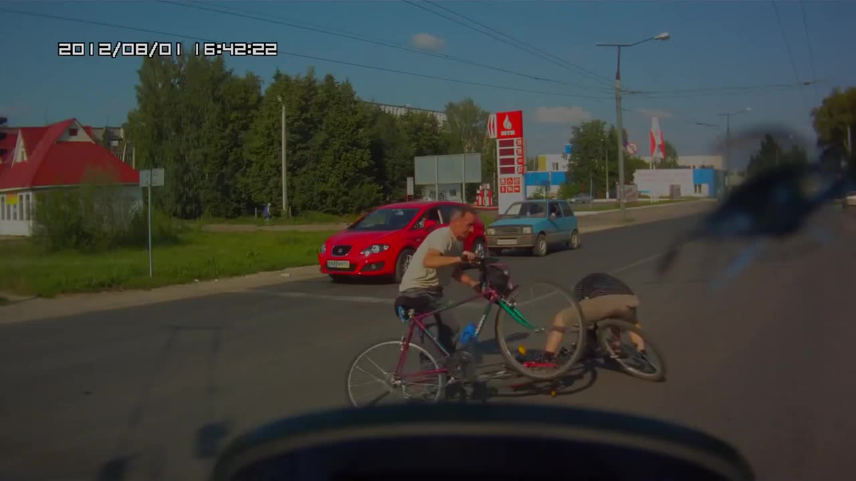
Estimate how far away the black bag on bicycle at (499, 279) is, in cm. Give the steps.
Endpoints: (499, 264), (499, 293)
Physical size ≈ 25.2 cm
Apparent size = 293 - 264 = 29 px
Focal length ≈ 730 px
Depth = focal length × physical size / apparent size = 730 × 25.2 / 29 = 634.3 cm
